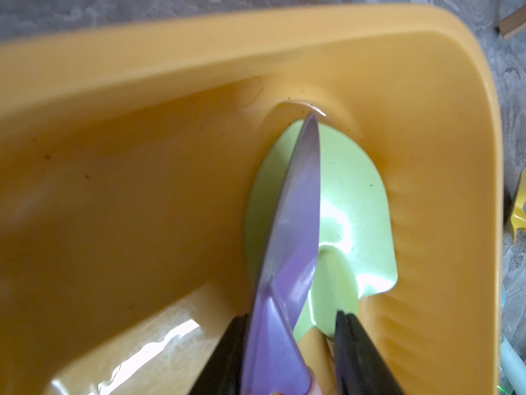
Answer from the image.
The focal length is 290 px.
Would sliding the purple shovel at pixel (x=273, y=371) a little rightward in the image bring it nearer to the light green shovel at pixel (x=356, y=271)?
Yes

To help a person at the camera spot the purple shovel at pixel (x=273, y=371), should I tell them it's left or right of the light green shovel at pixel (x=356, y=271)?
Left

Dragging both straight at the camera, does the light green shovel at pixel (x=356, y=271) reach it before the purple shovel at pixel (x=273, y=371)?
No

If the purple shovel at pixel (x=273, y=371) and the light green shovel at pixel (x=356, y=271) were lined up directly in front of the lens without changing how far each is from it, which would be at least partly hidden, the light green shovel at pixel (x=356, y=271) or the purple shovel at pixel (x=273, y=371)?
The light green shovel

